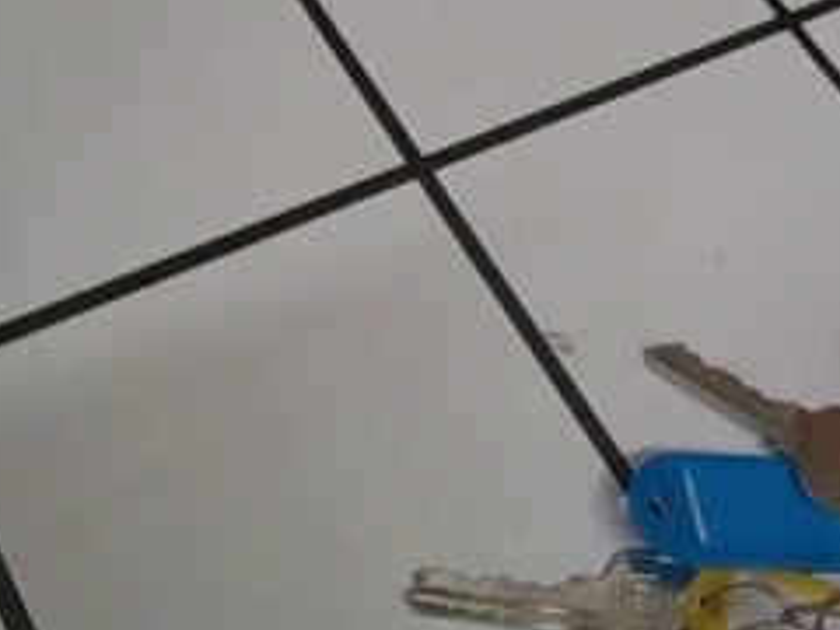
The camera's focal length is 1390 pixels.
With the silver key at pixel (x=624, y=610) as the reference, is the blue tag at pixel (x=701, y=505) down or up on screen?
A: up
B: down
A
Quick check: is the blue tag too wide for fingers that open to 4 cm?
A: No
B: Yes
A
